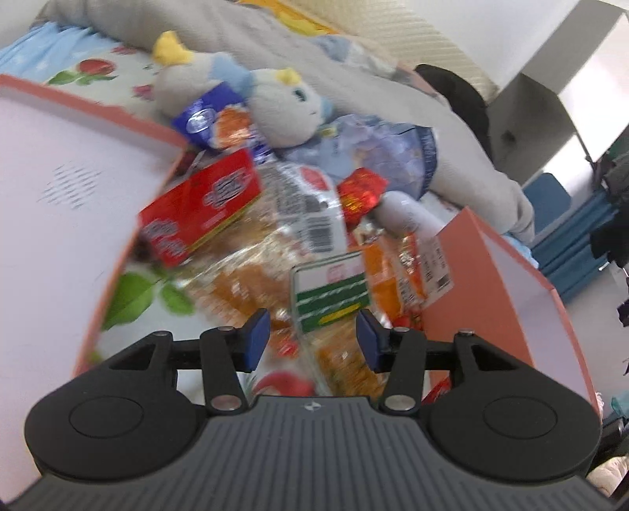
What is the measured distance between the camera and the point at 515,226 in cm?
88.6

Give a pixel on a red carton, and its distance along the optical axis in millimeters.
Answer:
(201, 212), 191 millimeters

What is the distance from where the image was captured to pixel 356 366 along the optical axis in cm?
20.9

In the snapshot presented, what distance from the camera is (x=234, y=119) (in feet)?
0.923

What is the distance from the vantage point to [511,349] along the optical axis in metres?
0.213

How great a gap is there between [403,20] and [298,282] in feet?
6.385

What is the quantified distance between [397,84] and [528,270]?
2.251ft

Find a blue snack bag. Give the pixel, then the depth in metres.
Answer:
(212, 118), 0.257 metres

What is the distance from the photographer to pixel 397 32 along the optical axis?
1440 mm

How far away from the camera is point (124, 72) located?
1.086 ft

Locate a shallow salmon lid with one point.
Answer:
[59,157]

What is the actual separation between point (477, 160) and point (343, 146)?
0.609m

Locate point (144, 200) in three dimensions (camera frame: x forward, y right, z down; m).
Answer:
(0.231, -0.152, -0.043)

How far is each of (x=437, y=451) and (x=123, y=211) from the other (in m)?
0.260

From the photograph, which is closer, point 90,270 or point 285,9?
point 90,270

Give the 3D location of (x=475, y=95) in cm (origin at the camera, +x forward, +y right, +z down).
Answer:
(105.0, 72.4, -68.5)

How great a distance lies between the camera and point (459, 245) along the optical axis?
337mm

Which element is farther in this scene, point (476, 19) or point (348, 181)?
point (476, 19)

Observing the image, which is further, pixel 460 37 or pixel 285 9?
pixel 460 37

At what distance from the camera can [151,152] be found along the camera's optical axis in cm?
26.2
